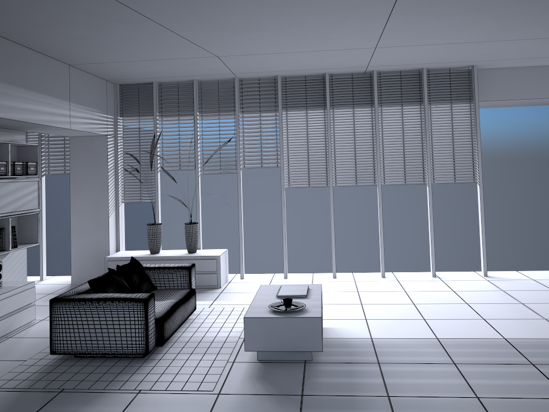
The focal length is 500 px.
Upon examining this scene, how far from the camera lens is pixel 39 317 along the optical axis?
5.91m

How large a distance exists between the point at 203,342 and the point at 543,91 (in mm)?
6085

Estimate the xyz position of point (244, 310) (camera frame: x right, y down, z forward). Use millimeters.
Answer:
(-346, 1197, 5917)

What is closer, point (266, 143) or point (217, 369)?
point (217, 369)

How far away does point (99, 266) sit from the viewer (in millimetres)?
7581

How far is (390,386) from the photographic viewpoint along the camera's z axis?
3820 millimetres

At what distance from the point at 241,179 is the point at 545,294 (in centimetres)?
430

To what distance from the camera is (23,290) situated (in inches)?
217

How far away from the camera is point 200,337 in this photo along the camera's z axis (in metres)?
5.03

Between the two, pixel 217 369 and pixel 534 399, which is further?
pixel 217 369

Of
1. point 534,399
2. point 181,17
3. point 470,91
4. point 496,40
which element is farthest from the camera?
point 470,91

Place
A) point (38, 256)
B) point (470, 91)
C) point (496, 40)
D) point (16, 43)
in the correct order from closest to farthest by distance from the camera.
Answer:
1. point (16, 43)
2. point (496, 40)
3. point (470, 91)
4. point (38, 256)

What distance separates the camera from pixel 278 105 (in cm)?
742

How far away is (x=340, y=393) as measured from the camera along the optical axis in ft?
12.2

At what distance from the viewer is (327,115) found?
736 centimetres

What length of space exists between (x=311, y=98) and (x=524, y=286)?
12.7 feet

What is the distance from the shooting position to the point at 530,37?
18.4ft

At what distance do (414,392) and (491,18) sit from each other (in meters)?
3.56

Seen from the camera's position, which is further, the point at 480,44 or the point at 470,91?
the point at 470,91

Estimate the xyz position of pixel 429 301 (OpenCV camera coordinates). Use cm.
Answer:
(185, 112, 609)

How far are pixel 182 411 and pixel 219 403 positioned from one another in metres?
0.26

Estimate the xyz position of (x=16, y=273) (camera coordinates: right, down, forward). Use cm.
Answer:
(-319, 82, 627)

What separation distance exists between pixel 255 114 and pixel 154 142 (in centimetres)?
179
